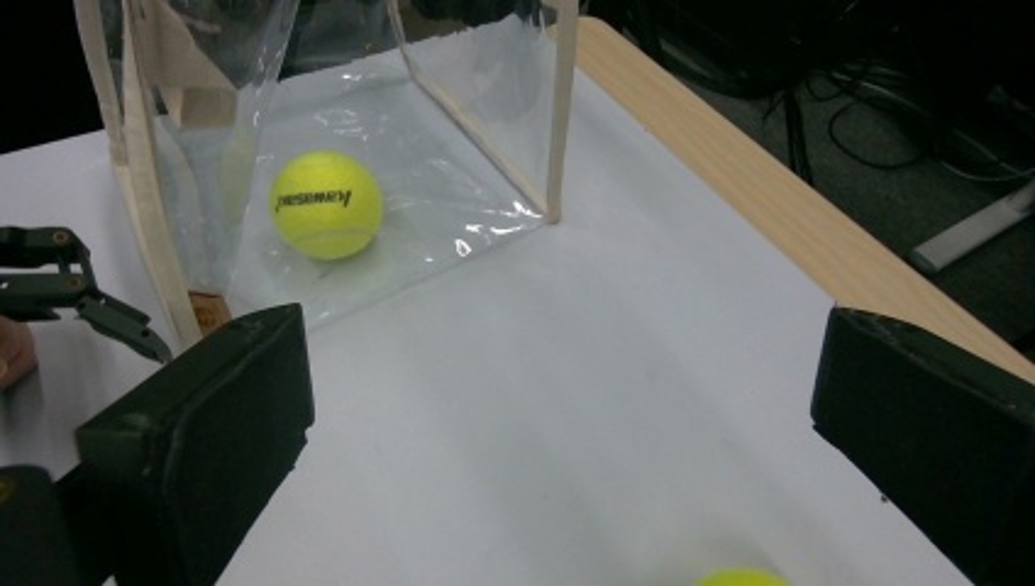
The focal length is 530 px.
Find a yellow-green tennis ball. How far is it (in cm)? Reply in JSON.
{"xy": [325, 194], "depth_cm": 30.3}
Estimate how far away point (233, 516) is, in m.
0.07
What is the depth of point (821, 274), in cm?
38.7
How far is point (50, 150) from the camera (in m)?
0.39
